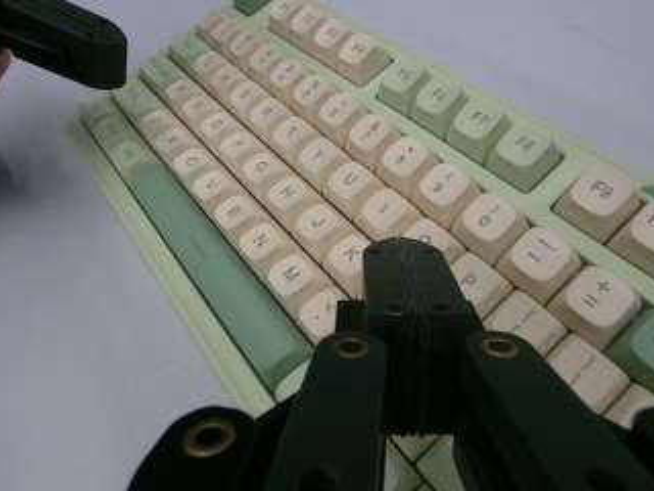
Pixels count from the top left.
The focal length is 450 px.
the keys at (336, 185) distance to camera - 161 mm
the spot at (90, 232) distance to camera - 227 mm
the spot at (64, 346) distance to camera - 194 mm
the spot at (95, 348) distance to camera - 189 mm
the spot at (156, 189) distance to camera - 189 mm
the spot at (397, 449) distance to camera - 101 mm
